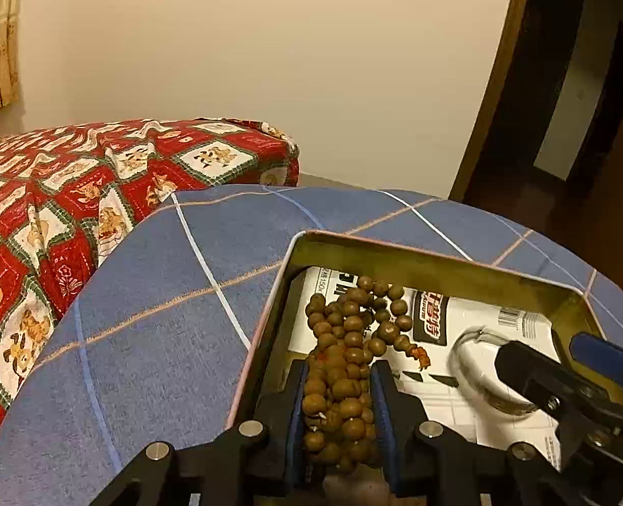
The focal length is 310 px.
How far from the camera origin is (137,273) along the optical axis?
18.1cm

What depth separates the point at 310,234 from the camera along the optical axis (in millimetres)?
168

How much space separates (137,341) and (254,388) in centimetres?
7.7

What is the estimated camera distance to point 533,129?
217.5 centimetres

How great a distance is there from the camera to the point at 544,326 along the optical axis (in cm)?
17.8

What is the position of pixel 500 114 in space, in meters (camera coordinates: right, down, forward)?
(1.626, -1.294, 2.202)

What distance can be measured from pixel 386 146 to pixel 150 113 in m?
1.211

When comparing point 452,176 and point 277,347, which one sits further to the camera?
point 452,176

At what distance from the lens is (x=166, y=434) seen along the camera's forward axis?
114 millimetres

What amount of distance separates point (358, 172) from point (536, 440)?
1311mm

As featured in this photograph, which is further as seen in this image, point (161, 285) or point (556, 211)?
point (556, 211)

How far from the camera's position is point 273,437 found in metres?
0.072

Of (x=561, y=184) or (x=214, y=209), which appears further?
(x=561, y=184)

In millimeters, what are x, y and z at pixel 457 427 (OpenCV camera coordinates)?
(74, 88, 128)

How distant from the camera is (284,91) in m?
1.195

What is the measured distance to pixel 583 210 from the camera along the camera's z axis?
122.1 cm

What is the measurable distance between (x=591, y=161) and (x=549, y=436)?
327.8 centimetres
